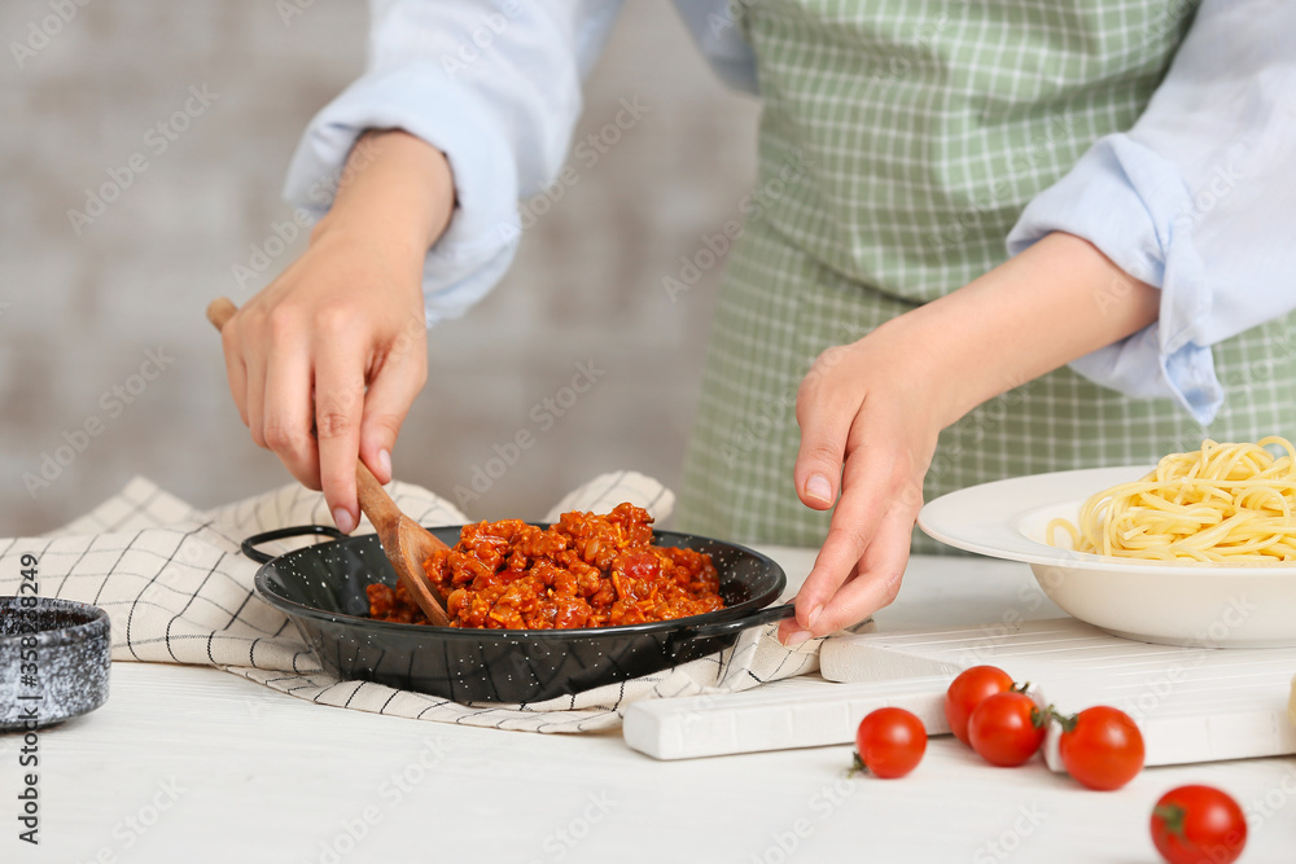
Width-wise, the red tomato near (x=1100, y=748) comes in at 1.3in.
Measured from the camera, the red tomato near (x=1100, y=748) is 30.6in away.
The red tomato near (x=1100, y=748) lies at a distance from the black skillet near (x=495, y=653) of about 10.6in.
